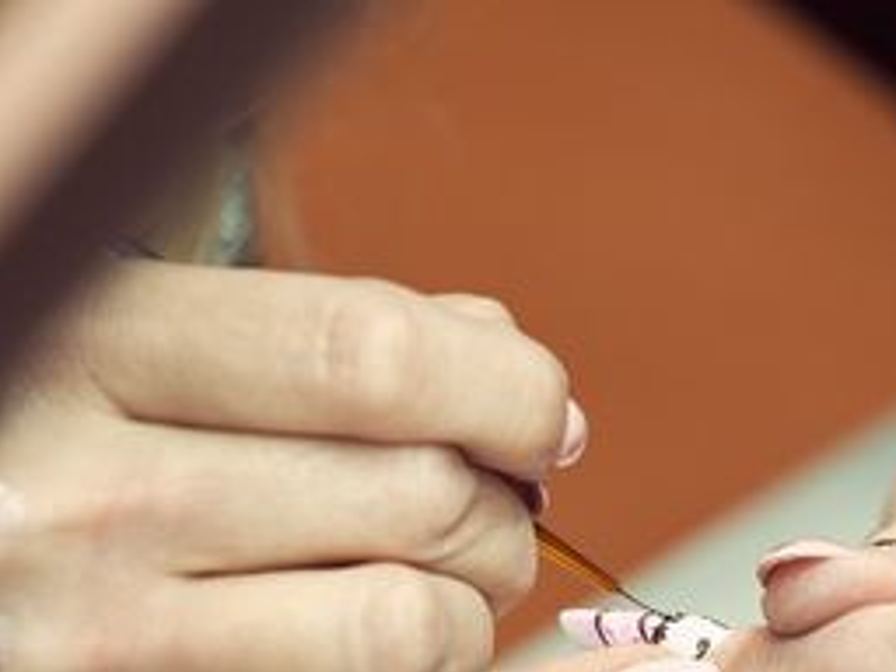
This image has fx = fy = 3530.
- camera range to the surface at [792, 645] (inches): 18.6
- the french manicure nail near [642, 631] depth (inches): 19.0
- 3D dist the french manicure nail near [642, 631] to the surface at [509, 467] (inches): 1.7
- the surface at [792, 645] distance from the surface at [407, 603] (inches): 2.3
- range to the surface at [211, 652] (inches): 17.3
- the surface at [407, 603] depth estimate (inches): 17.5
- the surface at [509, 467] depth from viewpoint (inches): 17.7
